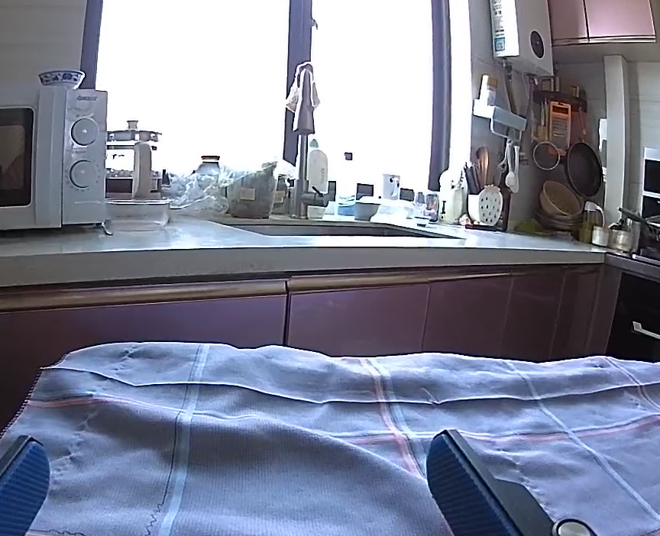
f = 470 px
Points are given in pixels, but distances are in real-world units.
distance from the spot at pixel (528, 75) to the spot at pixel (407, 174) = 0.9 m
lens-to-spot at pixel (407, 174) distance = 1.9 m
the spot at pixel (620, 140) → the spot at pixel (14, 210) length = 2.4 m
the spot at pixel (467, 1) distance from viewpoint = 1.8 m
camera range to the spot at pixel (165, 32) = 1.2 m
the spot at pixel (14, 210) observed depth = 0.6 m
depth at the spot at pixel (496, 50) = 1.9 m
